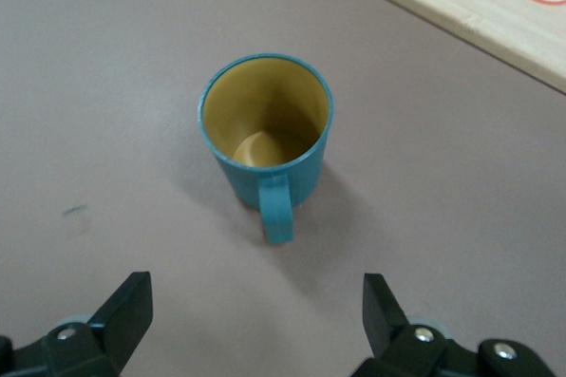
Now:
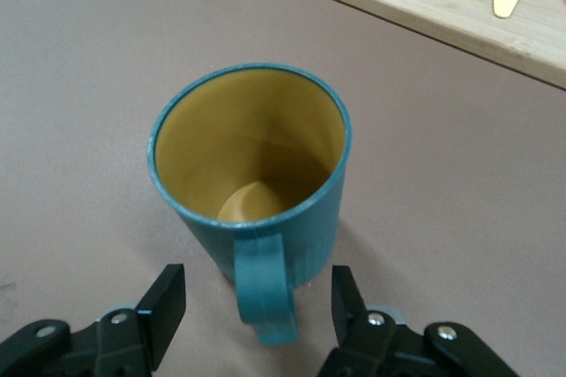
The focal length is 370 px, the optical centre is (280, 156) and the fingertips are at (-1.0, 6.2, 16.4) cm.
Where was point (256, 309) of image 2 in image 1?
[273, 222]
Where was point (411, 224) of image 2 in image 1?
[374, 164]
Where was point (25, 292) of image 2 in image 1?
[95, 212]
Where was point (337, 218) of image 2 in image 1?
[321, 161]
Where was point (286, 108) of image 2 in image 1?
[286, 84]
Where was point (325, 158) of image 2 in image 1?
[314, 120]
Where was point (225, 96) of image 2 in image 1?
[244, 75]
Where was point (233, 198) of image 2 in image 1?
[244, 143]
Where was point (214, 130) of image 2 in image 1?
[235, 98]
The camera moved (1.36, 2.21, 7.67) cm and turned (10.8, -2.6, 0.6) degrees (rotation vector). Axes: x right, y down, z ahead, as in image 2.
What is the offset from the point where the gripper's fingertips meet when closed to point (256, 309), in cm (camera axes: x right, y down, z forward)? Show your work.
In image 1: (273, 222)
Lens distortion: small
Without the rotation = (273, 222) rotated by (-10.8, 2.6, -0.6) degrees = (291, 297)
Shift in x = 291 − 256 = 35 px
Pixels from centre = 291 − 280 = 11 px
Depth = (focal length × move right − pixels from centre × move ahead) / shift = (370 × 1.36 − 11 × 7.67) / 35 = (503.2 − 84.37) / 35 = 418.83 / 35 = 12.0 cm
Right of the camera = (x − centre x) × depth / focal length = (256 − 280) × 12.0 / 370 = -0.8 cm
Down from the camera = (y − centre y) × depth / focal length = (309 − 156) × 12.0 / 370 = 5.0 cm
Offset = (right, down, depth) − fingertips = (-0.8, 5.0, 12.0) − (-1.0, 6.2, 16.4) = (0.2, -1.2, -4.4) cm
Between the fingers? maybe
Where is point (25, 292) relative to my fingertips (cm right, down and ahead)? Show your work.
In image 1: (95, 212)
Lens distortion: small
Without the rotation = (95, 212) rotated by (-10.8, 2.6, -0.6) degrees = (108, 286)
Shift in x = 108 − 25 = 83 px
Pixels from centre = 108 − 280 = -172 px
Depth = (focal length × move right − pixels from centre × move ahead) / shift = (370 × 1.36 − (-172) × 7.67) / 83 = (503.2 − (-1319.24)) / 83 = 1822.44 / 83 = 22.0 cm
Right of the camera ≈ -15.4 cm
Down from the camera ≈ 8.2 cm
Offset = (right, down, depth) − fingertips = (-15.4, 8.2, 22.0) − (-1.0, 6.2, 16.4) = (-14.4, 2.0, 5.6) cm
Between the fingers? no
